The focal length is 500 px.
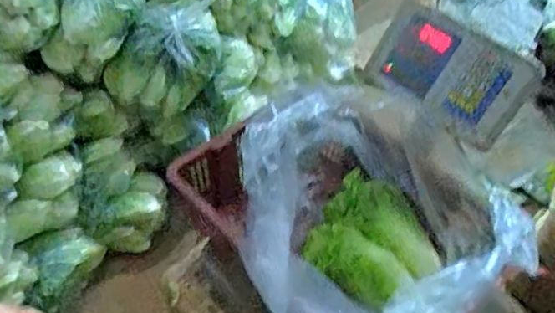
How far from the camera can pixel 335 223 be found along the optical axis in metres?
0.755

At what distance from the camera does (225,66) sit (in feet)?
5.109

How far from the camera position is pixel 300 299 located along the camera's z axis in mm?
544

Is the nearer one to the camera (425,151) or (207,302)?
(425,151)

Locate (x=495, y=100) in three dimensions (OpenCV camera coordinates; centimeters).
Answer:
(32.1, -8.2, 73.4)

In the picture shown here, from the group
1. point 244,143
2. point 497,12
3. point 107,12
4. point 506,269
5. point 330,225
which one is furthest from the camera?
point 497,12

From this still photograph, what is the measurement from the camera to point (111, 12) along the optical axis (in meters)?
1.364

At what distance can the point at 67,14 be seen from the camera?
133.0 cm

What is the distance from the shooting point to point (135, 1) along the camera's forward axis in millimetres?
1402

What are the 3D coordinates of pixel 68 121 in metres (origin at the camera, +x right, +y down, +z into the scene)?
(-0.563, -0.093, 1.354)

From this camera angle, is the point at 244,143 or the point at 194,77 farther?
the point at 194,77

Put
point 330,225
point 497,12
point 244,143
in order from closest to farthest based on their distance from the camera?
1. point 244,143
2. point 330,225
3. point 497,12

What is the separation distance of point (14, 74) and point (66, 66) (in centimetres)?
12.4

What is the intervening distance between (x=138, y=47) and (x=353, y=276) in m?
0.929

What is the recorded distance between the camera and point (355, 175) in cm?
83.1

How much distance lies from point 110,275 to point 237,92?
2.204 ft

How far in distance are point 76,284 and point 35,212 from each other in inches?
11.14

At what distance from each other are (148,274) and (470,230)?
1.030 meters

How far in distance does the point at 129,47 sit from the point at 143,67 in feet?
0.212

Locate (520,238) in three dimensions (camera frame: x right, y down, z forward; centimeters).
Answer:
(27.2, 9.2, 55.0)

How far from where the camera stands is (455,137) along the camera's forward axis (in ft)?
2.503

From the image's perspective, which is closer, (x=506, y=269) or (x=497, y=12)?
(x=506, y=269)

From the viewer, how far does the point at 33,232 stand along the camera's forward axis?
52.18 inches
